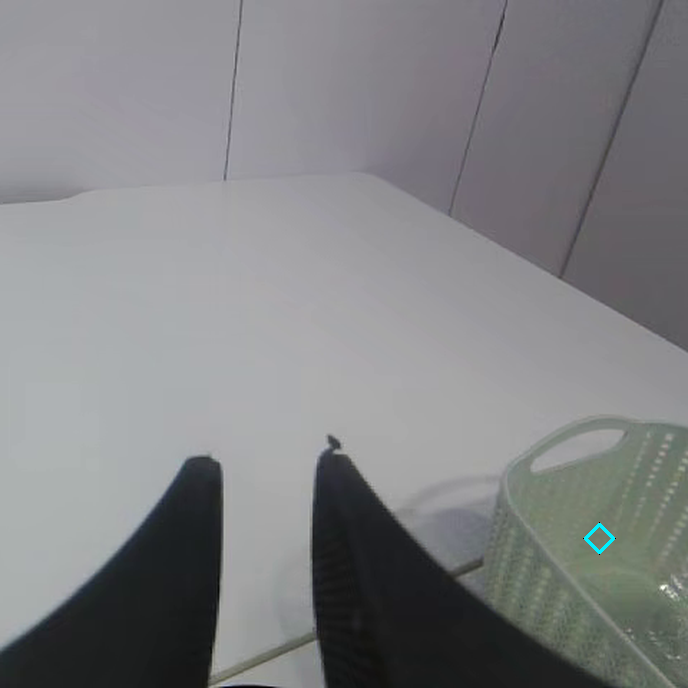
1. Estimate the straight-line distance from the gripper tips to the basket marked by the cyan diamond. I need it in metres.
Distance is 0.341 meters.
